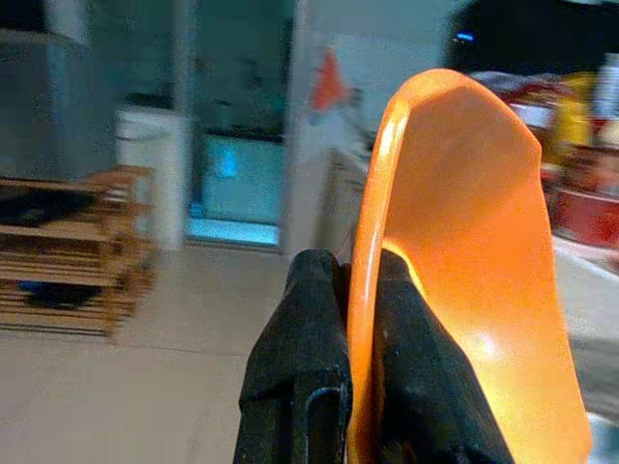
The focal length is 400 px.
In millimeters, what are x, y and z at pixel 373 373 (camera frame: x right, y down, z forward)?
(10, 23, 64)

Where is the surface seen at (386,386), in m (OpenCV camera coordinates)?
(0.011, 0.023, 0.058)

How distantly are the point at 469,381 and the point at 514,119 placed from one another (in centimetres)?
10.7

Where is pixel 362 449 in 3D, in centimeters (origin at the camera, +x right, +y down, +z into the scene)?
(0.8, 3.5, 6.3)

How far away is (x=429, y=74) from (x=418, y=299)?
51mm

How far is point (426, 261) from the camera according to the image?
173 mm

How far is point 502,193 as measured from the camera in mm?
167

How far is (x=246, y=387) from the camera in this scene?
6.3 cm

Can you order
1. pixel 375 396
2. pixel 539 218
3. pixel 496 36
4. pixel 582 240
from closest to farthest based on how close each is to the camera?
1. pixel 375 396
2. pixel 539 218
3. pixel 582 240
4. pixel 496 36

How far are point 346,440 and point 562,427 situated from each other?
15.9cm

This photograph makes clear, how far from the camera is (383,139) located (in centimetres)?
7.3

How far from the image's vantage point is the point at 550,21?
846 millimetres

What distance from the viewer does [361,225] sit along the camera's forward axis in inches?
2.66

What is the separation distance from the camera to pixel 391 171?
0.071m

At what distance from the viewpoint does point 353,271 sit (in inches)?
2.62

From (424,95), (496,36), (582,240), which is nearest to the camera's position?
(424,95)

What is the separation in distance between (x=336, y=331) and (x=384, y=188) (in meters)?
0.026

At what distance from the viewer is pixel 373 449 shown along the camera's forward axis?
6.3cm

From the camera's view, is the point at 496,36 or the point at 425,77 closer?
the point at 425,77

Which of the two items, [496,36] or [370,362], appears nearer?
[370,362]

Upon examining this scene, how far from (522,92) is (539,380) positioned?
2.303 feet

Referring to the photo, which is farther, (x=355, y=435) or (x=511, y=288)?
(x=511, y=288)

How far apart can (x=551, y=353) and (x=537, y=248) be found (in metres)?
0.049
